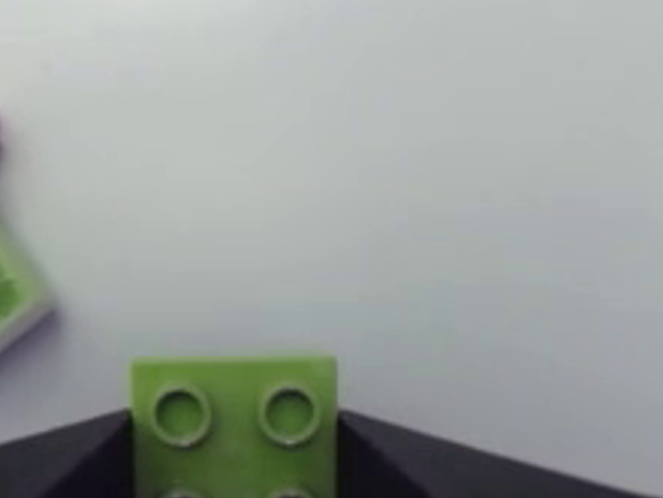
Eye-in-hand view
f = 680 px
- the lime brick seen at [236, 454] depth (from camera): 0.10 metres.
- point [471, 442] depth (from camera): 0.16 metres.
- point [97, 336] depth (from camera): 0.15 metres.
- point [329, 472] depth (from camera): 0.11 metres.
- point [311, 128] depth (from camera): 0.16 metres.
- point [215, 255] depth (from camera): 0.15 metres.
